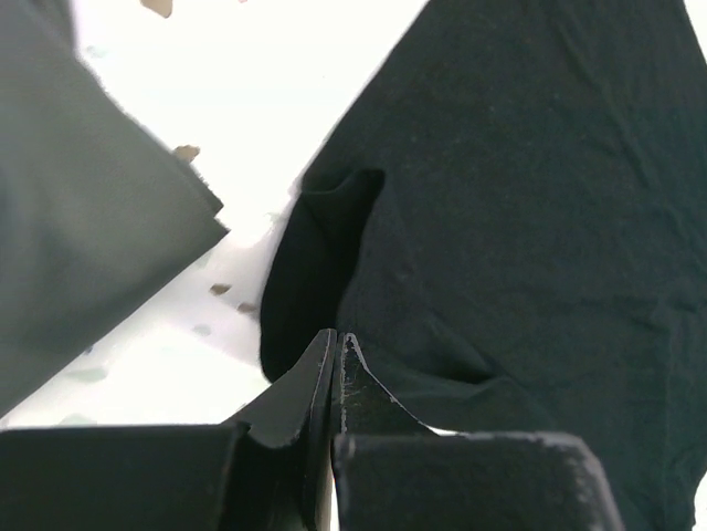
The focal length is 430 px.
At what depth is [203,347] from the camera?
205 mm

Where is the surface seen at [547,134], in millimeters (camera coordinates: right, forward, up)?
(131, 301, 95)

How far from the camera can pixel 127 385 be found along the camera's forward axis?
0.190 m

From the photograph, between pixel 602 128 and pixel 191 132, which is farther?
pixel 602 128

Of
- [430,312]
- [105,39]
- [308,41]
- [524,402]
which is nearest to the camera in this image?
[105,39]

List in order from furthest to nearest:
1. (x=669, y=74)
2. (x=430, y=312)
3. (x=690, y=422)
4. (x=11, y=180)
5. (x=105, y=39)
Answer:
(x=690, y=422), (x=669, y=74), (x=430, y=312), (x=105, y=39), (x=11, y=180)

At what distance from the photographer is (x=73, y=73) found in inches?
5.64

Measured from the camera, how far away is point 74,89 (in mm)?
144

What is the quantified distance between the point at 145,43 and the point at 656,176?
0.406 metres

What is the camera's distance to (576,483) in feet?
0.102

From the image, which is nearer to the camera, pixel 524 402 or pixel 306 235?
pixel 306 235

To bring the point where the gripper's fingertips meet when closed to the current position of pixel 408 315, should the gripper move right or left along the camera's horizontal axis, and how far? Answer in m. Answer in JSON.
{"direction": "right", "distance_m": 0.037}

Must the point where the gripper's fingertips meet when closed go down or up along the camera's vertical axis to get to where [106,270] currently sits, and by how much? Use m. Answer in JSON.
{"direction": "up", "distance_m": 0.024}

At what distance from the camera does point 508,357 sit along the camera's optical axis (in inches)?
12.33

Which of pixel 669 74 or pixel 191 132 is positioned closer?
pixel 191 132

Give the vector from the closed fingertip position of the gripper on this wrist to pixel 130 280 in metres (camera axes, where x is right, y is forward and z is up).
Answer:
(-0.080, 0.016, 0.020)

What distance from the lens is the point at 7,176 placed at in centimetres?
13.8

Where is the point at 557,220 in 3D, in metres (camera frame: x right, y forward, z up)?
(0.146, 0.319, 0.036)

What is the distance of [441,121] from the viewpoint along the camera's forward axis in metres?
0.254

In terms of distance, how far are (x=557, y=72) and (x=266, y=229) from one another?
0.234 m

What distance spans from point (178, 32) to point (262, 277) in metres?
0.113

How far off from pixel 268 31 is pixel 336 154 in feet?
0.211

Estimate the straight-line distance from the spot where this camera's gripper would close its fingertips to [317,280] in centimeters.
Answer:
8.2

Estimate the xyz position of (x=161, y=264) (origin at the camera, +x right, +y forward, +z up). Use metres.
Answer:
(-0.079, 0.171, 0.002)

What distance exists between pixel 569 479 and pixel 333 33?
0.751 ft

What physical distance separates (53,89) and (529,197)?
0.272 meters

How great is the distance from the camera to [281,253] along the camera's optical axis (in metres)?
0.216
